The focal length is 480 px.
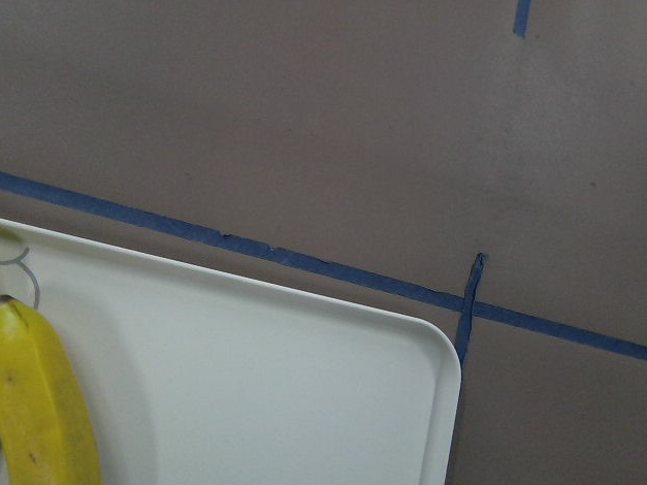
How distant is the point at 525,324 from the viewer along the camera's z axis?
321 millimetres

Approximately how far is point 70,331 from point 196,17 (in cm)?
21.0

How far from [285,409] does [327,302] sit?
0.222 feet

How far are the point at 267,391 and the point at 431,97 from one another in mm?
224

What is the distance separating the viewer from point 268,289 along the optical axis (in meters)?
0.285

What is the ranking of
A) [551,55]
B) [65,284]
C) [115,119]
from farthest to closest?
[551,55]
[115,119]
[65,284]

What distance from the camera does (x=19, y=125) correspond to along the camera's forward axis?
28.3cm

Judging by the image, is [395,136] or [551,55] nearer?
[395,136]

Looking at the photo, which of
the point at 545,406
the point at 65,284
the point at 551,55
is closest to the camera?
the point at 65,284

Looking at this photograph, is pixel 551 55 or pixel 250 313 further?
pixel 551 55

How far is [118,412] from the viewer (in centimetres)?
26.8

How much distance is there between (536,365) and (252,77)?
0.874 feet

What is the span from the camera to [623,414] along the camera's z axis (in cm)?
32.4

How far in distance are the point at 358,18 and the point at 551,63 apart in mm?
149

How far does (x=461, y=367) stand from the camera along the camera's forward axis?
12.14 inches

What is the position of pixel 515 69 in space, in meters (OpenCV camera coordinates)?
(0.140, -0.126, 0.350)

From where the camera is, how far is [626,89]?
14.41 inches

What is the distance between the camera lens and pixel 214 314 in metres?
0.285

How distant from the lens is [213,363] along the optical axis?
0.281 meters

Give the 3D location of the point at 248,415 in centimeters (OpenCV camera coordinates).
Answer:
(-4.4, 10.1, 28.0)

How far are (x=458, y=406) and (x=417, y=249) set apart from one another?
10.3 centimetres

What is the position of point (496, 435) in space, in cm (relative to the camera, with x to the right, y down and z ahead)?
(11.1, 12.4, 30.6)
